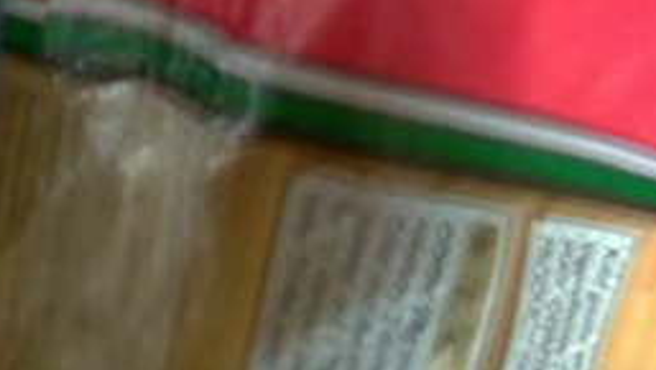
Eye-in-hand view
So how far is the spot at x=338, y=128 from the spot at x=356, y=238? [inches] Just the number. 0.4
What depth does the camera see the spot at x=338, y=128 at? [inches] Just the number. 2.7
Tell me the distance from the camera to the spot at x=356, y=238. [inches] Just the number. 2.7
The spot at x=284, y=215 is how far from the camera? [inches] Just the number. 2.7
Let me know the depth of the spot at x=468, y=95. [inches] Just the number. 2.7
